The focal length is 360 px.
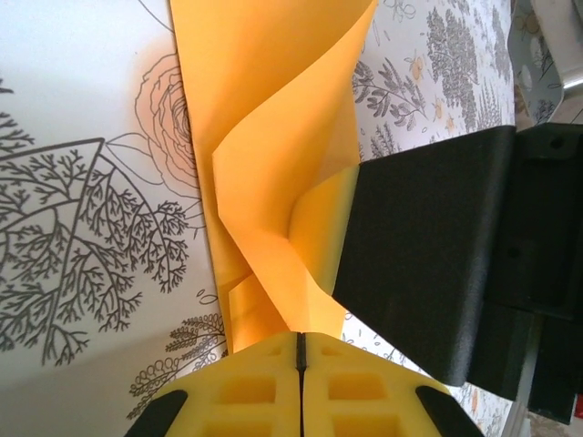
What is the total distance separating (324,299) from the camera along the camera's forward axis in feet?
0.45

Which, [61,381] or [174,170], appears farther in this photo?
[174,170]

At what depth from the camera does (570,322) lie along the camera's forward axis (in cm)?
8.1

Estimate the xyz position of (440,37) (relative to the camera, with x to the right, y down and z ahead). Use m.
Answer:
(0.113, -0.141, 0.274)

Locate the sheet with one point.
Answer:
[273, 137]

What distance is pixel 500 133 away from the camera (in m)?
0.08

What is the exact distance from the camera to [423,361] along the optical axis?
81 mm

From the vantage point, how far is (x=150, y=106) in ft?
0.29

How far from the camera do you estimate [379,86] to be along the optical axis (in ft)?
0.62

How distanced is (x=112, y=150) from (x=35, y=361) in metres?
0.05

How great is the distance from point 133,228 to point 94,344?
0.03 m

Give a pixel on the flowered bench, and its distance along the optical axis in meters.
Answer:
[82,109], 0.076 meters

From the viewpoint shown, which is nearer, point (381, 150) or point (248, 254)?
point (248, 254)

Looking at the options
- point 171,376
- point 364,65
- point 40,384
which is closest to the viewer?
point 40,384

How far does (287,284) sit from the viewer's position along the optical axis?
12.0cm

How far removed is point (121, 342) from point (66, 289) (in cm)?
1.8

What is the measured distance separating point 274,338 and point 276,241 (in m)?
0.04

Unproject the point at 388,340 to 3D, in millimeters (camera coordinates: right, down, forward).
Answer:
(23, 29, 86)

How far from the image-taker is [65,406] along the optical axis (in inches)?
2.86
